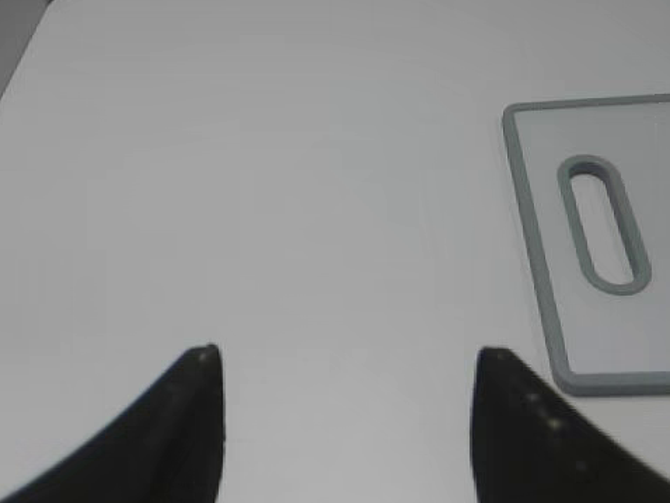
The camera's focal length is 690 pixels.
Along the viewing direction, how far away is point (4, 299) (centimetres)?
46.5 cm

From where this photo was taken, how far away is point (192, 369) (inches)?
4.2 in

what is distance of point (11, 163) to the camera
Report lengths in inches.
21.5 in

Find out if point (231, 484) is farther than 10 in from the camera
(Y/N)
Y

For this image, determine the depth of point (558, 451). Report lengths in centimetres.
8.5 cm

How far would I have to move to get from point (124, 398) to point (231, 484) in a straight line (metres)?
0.087 m

